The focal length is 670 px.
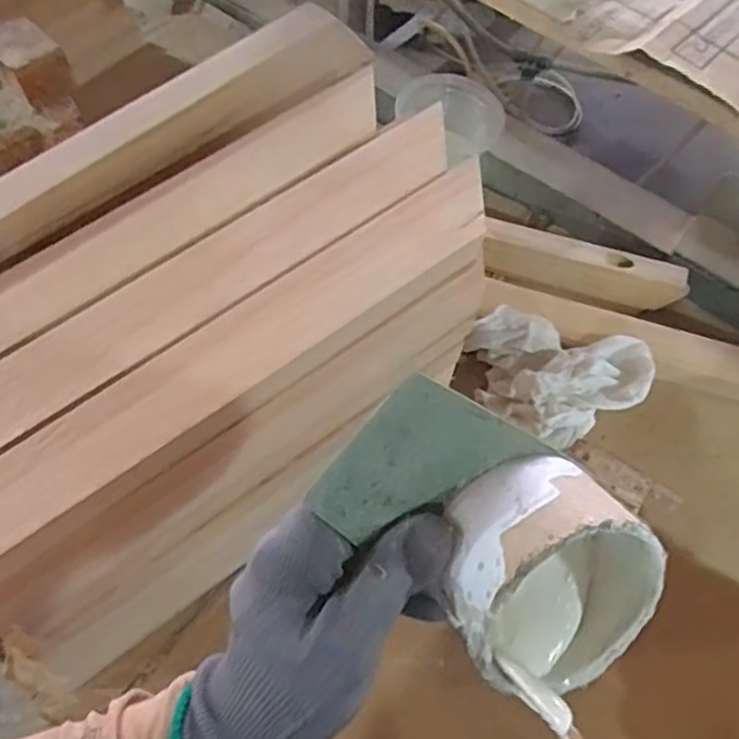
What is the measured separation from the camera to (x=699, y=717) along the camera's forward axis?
1.883 ft

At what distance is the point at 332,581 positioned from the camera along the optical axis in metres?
0.249

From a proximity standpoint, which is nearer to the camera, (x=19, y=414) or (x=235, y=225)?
(x=19, y=414)

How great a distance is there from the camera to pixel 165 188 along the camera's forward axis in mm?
449

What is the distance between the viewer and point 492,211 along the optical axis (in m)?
0.858

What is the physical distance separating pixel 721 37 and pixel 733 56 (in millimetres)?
27

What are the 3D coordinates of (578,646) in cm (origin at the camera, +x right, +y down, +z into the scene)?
(8.7, 11.5, 27.7)

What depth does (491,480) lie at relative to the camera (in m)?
0.261

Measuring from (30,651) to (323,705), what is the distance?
30.3 cm

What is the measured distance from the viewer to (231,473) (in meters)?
0.454

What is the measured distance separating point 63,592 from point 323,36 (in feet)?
1.448

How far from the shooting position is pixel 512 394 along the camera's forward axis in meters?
0.676

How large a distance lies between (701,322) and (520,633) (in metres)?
0.649

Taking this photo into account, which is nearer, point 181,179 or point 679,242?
point 181,179

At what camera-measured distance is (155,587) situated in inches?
19.72

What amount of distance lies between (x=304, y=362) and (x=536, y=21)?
477mm

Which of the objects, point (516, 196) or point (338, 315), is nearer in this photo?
point (338, 315)

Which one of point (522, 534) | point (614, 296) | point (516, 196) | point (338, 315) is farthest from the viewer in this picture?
point (516, 196)

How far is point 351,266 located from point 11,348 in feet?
0.677

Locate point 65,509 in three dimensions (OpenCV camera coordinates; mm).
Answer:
(-155, 71, 343)

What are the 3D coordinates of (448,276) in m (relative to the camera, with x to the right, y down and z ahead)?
(0.054, -0.064, 0.462)

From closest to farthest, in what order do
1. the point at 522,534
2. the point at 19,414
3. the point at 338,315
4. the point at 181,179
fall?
the point at 522,534 → the point at 19,414 → the point at 338,315 → the point at 181,179

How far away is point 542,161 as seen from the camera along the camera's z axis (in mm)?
848
